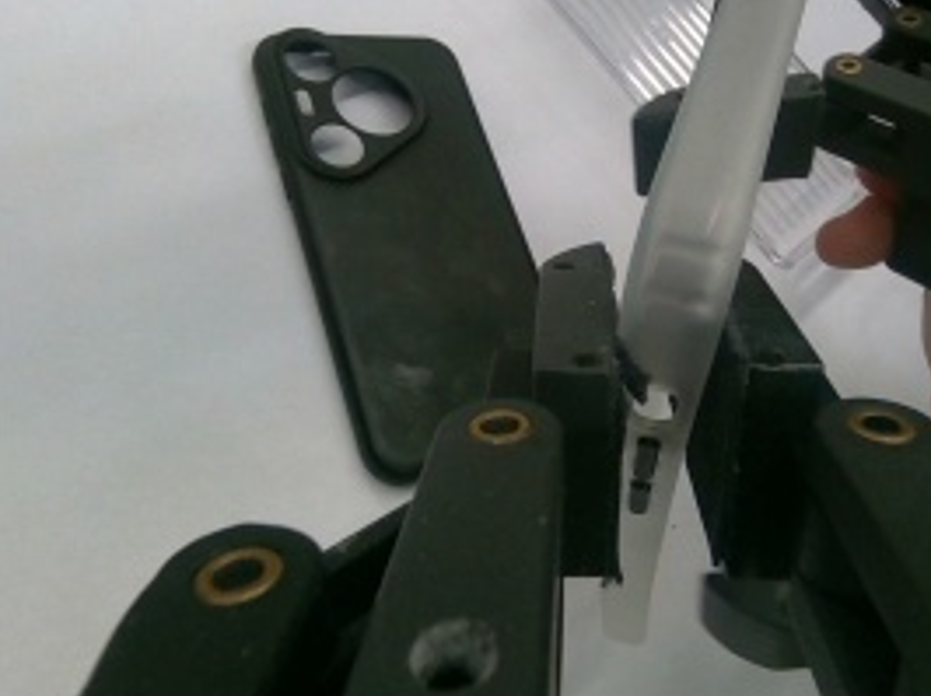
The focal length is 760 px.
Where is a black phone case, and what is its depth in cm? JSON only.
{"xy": [407, 222], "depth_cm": 25.6}
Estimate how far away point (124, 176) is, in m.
0.231
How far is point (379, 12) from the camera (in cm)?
30.5
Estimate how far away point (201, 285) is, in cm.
22.7
